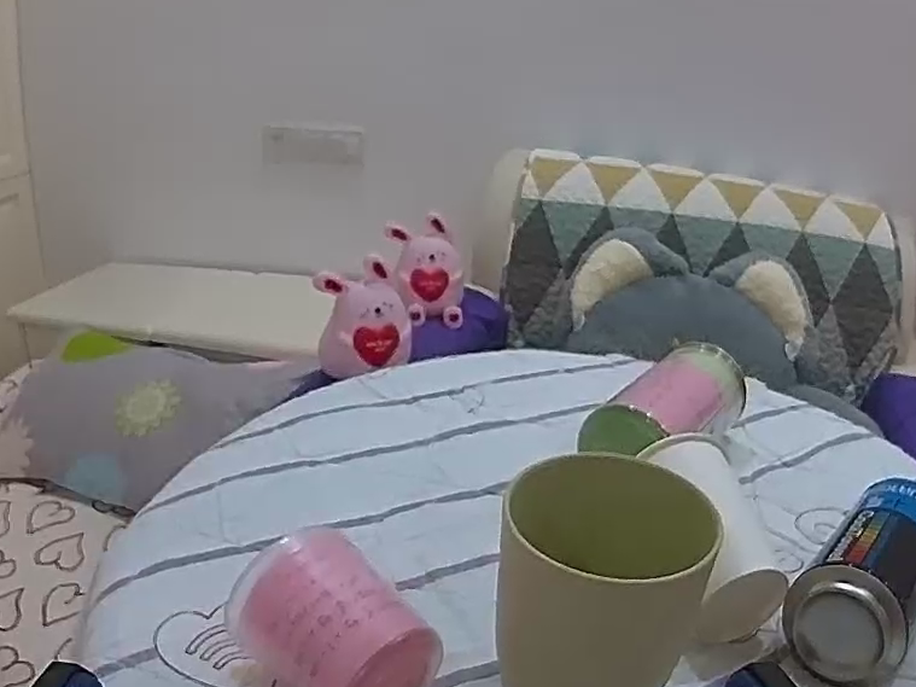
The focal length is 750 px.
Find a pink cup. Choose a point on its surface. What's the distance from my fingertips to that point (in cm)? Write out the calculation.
Where the fingertips would meet: at (406, 647), depth ≈ 13.1 cm
Pink cup: at (314, 610), depth ≈ 27.0 cm
Ahead = object depth − fingertip depth = 27.0 − 13.1 = 13.9 cm
Right of the fingertips ≈ -3.4 cm
Down from the fingertips ≈ 2.3 cm
Distance = √(ahead² + right² + down²) = √(13.9² + (-3.4)² + 2.3²) = 14.5 cm
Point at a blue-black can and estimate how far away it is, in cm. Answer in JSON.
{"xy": [850, 610], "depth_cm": 27.2}
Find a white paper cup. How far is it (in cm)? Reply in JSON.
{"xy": [750, 588], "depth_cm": 29.9}
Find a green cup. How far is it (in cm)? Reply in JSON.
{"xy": [608, 545], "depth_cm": 28.2}
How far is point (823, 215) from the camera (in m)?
1.022
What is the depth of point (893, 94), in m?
0.940
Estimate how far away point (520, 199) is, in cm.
116.6
